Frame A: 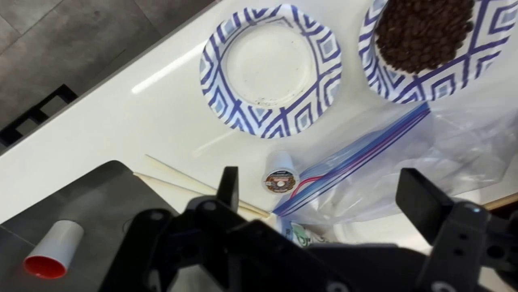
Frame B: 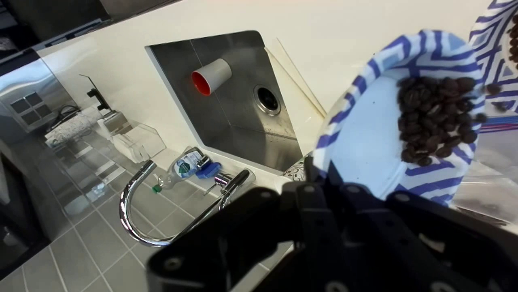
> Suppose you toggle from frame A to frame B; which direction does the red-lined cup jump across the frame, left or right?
right
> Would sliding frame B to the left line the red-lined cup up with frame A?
yes
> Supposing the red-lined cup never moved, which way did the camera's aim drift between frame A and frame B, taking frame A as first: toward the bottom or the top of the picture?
the bottom
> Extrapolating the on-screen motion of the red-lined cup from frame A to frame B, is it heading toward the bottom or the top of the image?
the top
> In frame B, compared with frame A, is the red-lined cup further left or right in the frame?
right
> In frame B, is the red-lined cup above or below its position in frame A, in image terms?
above
